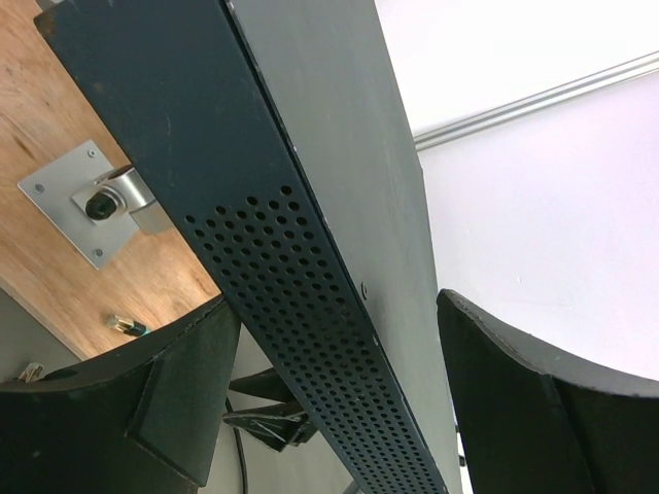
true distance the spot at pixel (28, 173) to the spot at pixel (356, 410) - 36 centimetres
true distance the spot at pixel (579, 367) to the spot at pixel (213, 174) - 9 centimetres
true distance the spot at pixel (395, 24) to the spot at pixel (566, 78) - 39 centimetres
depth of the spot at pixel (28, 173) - 35 centimetres
